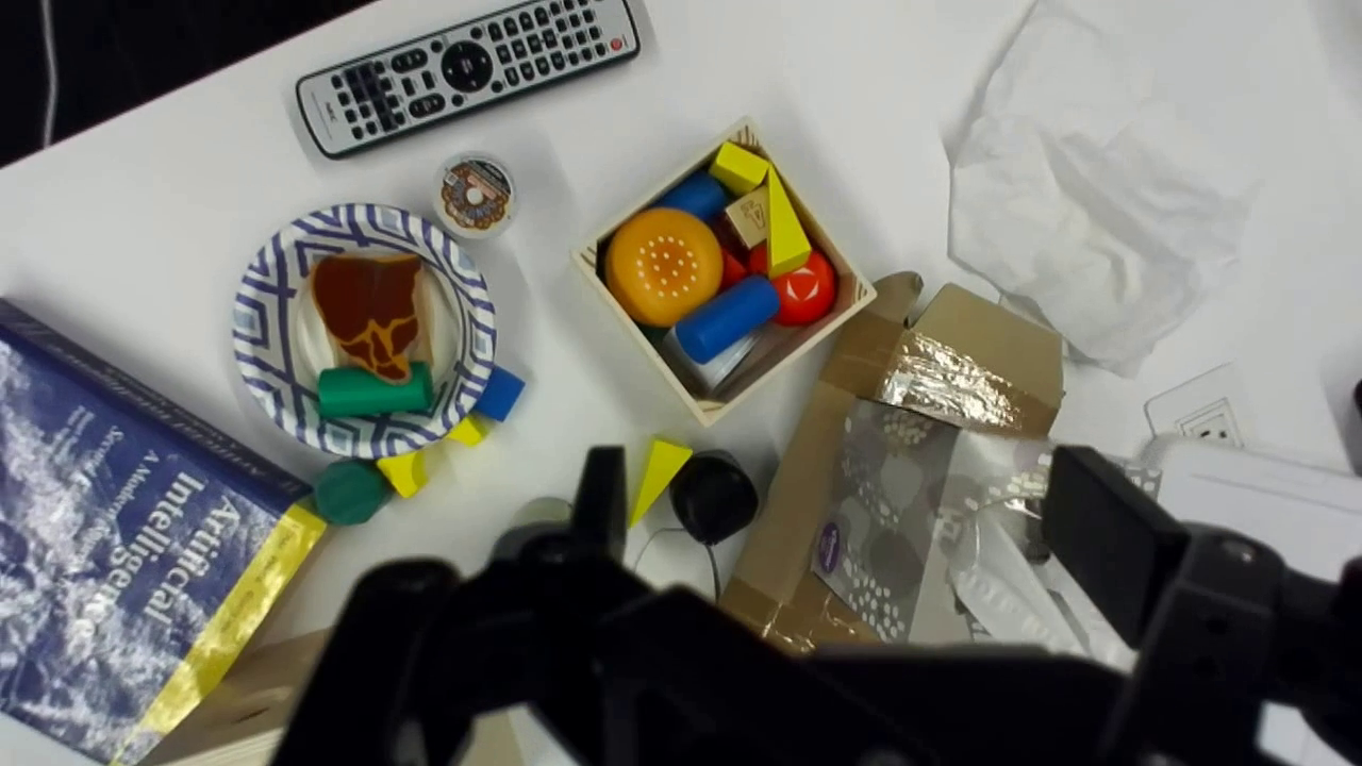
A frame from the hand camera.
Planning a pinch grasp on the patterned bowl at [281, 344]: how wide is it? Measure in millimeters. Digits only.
149
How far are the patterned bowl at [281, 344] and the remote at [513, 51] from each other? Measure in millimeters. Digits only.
229
